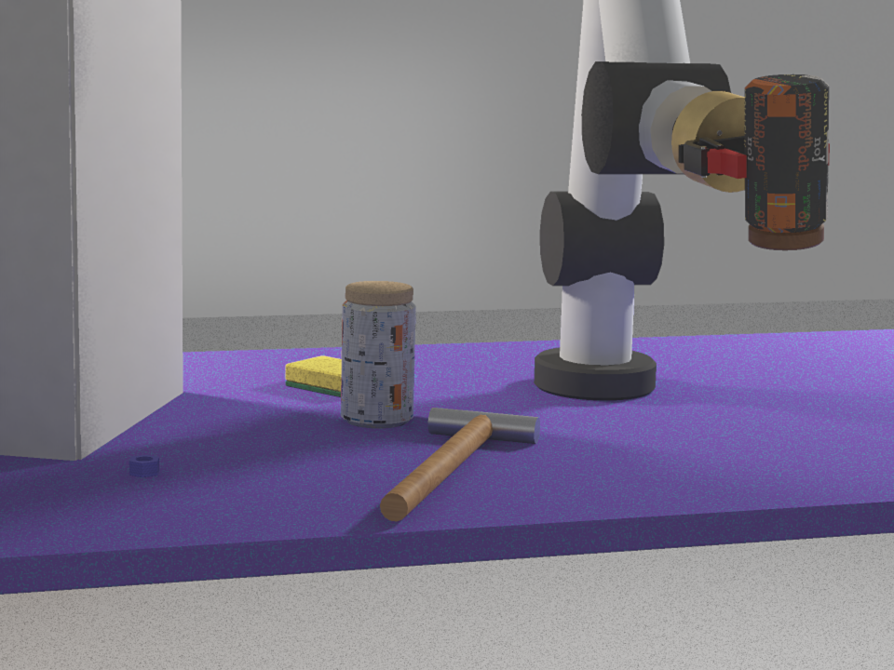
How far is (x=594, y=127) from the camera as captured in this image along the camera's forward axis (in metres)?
1.604

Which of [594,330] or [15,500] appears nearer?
[15,500]

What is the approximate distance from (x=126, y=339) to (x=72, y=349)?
12.5 cm

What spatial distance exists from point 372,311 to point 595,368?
30.5 centimetres

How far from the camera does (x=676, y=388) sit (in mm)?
1957

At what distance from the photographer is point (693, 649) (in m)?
3.267

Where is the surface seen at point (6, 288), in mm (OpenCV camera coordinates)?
(-409, -44, 1574)

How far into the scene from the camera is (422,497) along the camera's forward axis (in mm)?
1468

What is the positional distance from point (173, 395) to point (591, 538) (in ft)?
1.921

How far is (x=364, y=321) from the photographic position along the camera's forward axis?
67.54 inches

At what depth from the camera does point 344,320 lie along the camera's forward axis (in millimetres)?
1737

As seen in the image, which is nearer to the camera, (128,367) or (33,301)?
(33,301)

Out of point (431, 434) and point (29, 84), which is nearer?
point (29, 84)

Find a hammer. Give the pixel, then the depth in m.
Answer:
(454, 451), 1.575 m

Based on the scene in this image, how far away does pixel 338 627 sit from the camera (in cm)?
333.0

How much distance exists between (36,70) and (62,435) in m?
0.338

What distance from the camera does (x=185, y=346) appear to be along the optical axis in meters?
5.921

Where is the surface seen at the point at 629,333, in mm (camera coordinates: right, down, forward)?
(207, -2, 1920)
